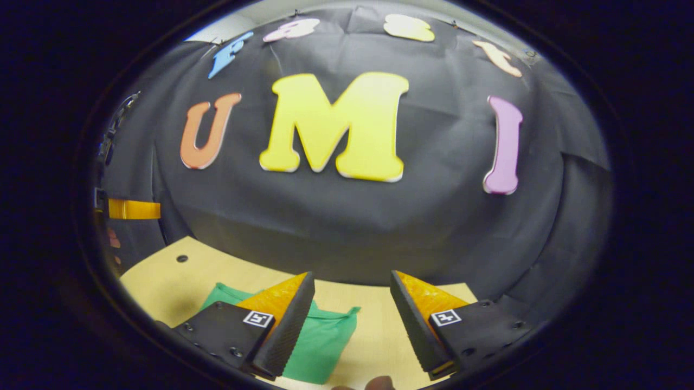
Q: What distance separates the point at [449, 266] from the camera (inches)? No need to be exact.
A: I'd say 16 inches.
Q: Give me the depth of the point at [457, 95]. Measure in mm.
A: Estimated at 307 millimeters.
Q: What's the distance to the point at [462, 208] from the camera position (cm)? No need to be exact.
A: Somewhere near 35 centimeters.
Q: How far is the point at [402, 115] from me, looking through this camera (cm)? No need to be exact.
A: Around 34 centimeters.
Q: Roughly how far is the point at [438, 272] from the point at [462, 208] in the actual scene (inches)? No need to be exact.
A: They're about 9 inches apart.
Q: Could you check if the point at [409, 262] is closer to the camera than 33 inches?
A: yes
